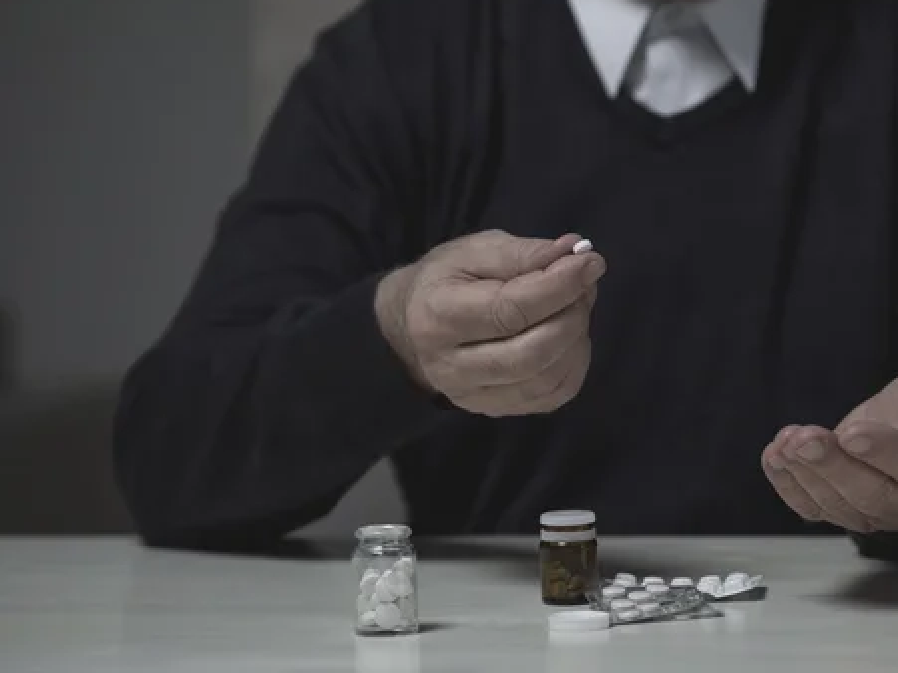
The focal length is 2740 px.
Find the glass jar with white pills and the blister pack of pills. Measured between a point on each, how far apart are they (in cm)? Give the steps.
Glass jar with white pills: at (385, 580), depth ~ 143.6 cm
Blister pack of pills: at (650, 600), depth ~ 146.6 cm
Offset in the image plane ~ 14.0 cm
Depth offset = 146.6 - 143.6 = 3.0 cm
Straight-line distance = sqrt(offset in the image plane**2 + depth offset**2) = sqrt(14.0**2 + 3.0**2) = 14.3 cm
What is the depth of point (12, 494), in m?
2.299
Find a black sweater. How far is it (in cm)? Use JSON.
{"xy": [697, 249], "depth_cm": 194.6}
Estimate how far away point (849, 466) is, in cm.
148.6
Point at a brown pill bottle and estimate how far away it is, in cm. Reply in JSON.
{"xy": [568, 556], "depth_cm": 149.5}
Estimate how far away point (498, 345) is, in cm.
151.3
